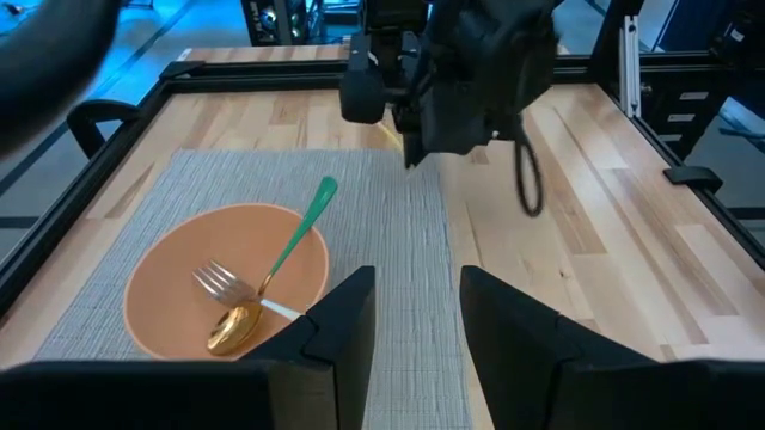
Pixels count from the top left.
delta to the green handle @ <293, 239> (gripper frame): Left: 0.09 m / down: 0.07 m / forward: 0.20 m.
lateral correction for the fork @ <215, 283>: Left.
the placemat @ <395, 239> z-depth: 0.41 m.
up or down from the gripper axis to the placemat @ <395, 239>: Down.
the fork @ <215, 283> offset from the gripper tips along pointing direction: 0.19 m.
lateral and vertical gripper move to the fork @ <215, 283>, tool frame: Left: 0.16 m / down: 0.11 m.
